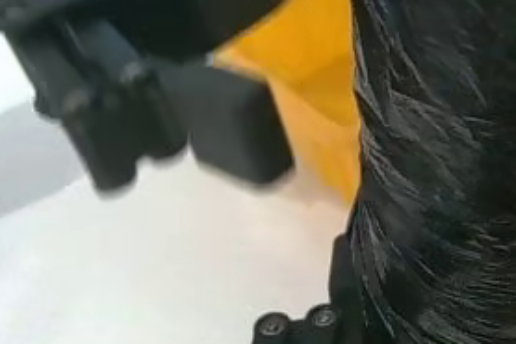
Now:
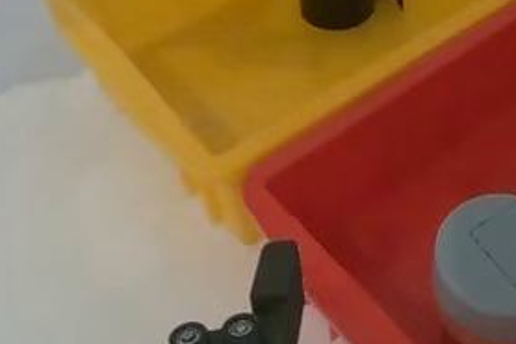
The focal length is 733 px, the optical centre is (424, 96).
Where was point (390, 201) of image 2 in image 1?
hidden
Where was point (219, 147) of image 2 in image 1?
hidden
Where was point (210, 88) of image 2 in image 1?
[336, 112]
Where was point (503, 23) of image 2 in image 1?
out of view
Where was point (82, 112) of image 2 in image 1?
hidden
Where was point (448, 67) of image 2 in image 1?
out of view
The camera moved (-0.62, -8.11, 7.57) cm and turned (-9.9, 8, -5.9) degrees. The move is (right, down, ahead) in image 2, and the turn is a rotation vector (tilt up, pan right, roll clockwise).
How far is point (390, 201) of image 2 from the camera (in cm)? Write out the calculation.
In image 1: hidden, so can't triangulate
Estimated depth ≈ 36.5 cm
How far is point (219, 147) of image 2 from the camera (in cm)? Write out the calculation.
In image 1: hidden, so can't triangulate
Estimated depth ≈ 39.1 cm
